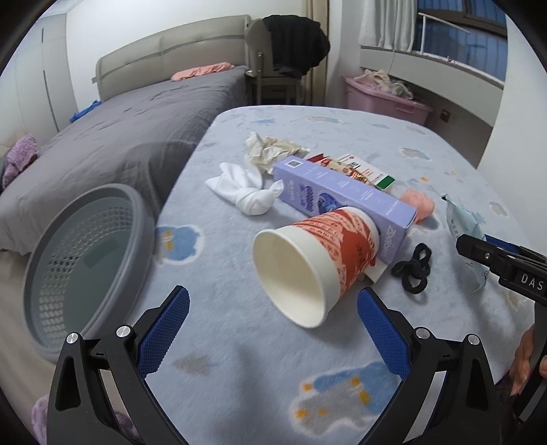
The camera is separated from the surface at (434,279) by 165 millimeters.
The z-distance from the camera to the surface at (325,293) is 107 millimeters.
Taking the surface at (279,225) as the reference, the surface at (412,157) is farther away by 124 millimeters.
